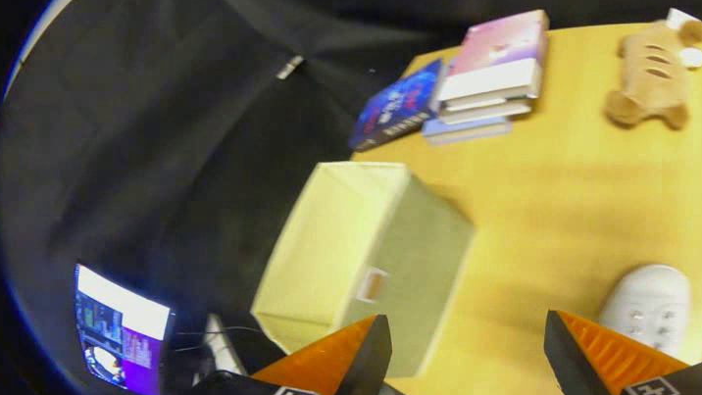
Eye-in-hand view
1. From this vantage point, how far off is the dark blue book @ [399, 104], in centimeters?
roughly 63.9 cm
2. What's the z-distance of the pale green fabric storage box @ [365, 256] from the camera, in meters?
roughly 0.319 m
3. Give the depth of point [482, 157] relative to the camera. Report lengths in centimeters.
roughly 48.7 cm
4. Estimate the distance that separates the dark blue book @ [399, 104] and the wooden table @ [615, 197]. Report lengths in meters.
roughly 0.469 m
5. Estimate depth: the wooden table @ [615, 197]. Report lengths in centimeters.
roughly 28.8 cm
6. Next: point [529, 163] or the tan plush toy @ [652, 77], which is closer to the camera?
the tan plush toy @ [652, 77]
